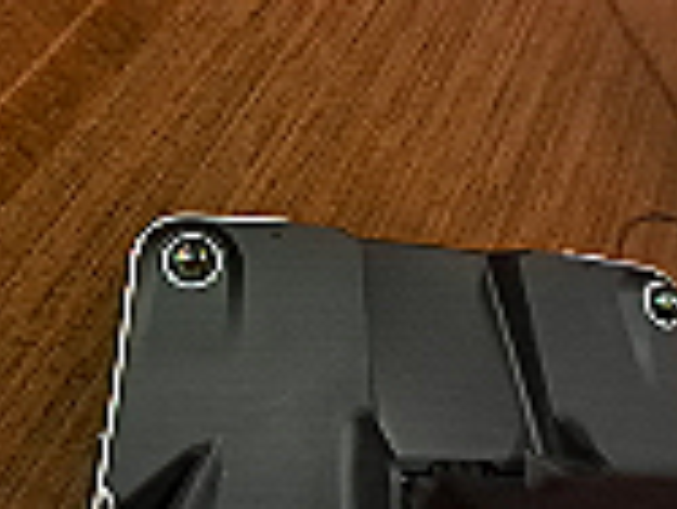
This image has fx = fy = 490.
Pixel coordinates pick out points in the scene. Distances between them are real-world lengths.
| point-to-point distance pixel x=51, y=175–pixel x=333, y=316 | 503 millimetres |
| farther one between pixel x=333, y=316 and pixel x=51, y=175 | pixel x=51, y=175 |
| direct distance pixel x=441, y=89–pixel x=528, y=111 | 203 millimetres |
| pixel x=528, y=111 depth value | 1061 millimetres |
